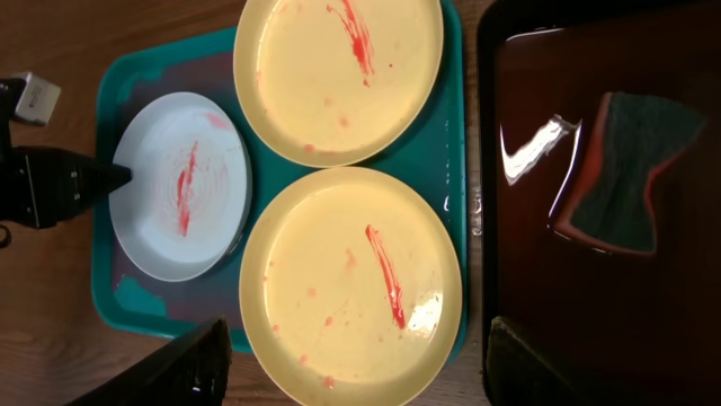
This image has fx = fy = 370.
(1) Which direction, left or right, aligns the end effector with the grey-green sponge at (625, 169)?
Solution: Pretty sure it's right.
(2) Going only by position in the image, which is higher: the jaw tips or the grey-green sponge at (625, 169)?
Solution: The grey-green sponge at (625, 169) is higher in the image.
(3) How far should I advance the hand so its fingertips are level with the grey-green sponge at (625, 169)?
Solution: I'd say 6.0 inches.
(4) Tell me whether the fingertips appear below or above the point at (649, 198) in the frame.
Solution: The fingertips appear below the point at (649, 198) in the frame.
